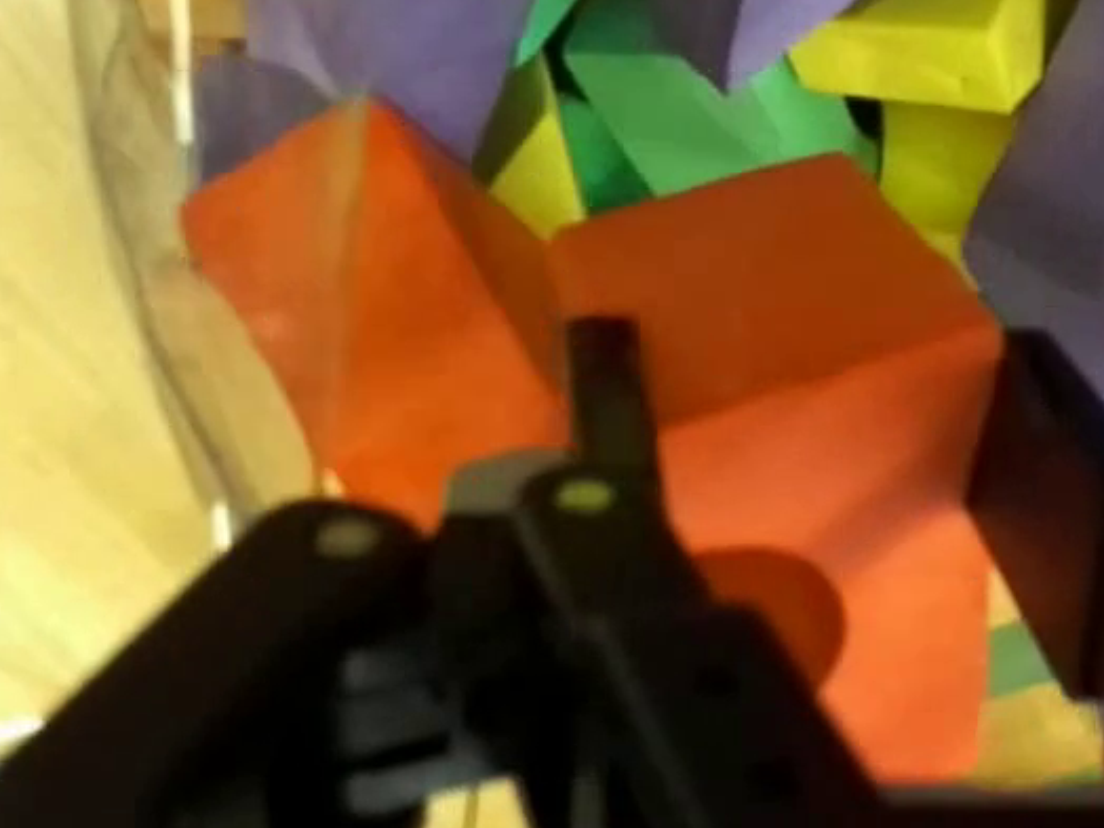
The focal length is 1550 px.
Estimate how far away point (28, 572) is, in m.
0.421
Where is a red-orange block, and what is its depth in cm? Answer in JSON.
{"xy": [376, 270], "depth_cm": 19.5}
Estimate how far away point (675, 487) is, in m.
0.153
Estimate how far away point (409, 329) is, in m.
0.187
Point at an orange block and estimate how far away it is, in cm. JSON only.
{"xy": [824, 344], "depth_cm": 15.8}
